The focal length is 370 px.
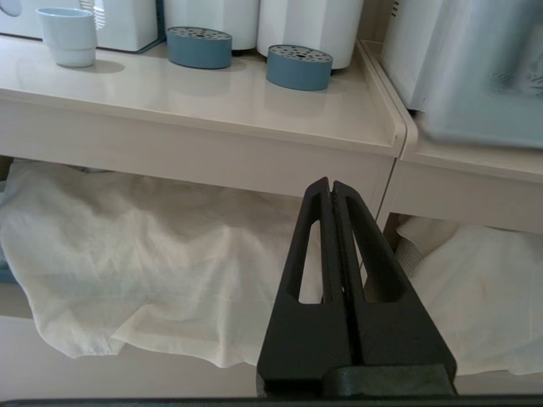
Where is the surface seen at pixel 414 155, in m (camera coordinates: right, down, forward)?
(0.195, -0.066, 0.487)

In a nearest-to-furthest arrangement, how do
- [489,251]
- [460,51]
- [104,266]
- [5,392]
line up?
[460,51]
[489,251]
[104,266]
[5,392]

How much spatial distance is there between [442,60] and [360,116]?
5.56 inches

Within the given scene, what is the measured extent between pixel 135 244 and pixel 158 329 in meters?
0.19

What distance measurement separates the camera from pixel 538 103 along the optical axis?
0.52m

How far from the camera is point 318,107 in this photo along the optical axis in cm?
59.0

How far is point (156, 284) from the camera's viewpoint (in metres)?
0.80

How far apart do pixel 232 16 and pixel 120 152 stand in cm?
38.7

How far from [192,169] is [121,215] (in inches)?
12.24

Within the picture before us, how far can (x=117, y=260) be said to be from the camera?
79.1 cm

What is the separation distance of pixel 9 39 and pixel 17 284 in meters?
0.51

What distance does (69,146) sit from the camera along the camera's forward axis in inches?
21.38

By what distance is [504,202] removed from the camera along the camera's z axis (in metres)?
0.52

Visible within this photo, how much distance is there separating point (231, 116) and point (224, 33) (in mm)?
314

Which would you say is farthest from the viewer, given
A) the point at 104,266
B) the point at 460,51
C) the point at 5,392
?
the point at 5,392

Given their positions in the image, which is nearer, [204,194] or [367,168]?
[367,168]

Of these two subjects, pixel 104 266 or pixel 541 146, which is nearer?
pixel 541 146

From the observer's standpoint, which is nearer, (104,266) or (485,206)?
(485,206)

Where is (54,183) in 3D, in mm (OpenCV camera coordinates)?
(-469, -43, 827)

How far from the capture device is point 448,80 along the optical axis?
1.686 feet

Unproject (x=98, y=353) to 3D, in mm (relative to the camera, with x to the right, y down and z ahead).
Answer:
(-366, 318, 798)

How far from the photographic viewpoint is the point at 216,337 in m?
0.78

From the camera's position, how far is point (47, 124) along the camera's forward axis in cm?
52.5
